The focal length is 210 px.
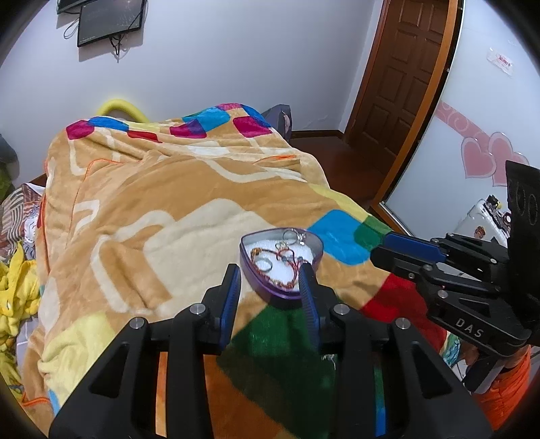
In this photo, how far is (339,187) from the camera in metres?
1.45

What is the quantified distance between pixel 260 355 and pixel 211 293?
125 mm

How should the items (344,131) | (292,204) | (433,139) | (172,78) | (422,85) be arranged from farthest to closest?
(344,131), (422,85), (172,78), (433,139), (292,204)

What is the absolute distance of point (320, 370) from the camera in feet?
0.52

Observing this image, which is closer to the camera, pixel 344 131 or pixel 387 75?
pixel 387 75

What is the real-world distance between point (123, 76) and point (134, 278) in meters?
1.28

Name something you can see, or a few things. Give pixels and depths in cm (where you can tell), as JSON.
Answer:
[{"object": "silver ring", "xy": [264, 263]}, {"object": "purple heart-shaped tin", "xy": [280, 261], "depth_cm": 23.9}, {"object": "wooden door", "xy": [403, 78], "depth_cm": 119.1}]

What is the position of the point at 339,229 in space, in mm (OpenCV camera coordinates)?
(109, 19, 314)

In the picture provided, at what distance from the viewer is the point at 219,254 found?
25.7 centimetres

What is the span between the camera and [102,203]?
0.883ft

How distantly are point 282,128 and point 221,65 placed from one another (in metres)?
0.62

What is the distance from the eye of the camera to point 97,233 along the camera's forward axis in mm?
223

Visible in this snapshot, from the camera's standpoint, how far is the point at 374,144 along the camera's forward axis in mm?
1743

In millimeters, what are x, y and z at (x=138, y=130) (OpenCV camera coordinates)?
(-420, -277, 519)

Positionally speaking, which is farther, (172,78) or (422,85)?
(422,85)

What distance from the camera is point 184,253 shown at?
24.6 cm

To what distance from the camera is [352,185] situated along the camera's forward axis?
1.50 metres

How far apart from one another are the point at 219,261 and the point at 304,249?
0.351ft
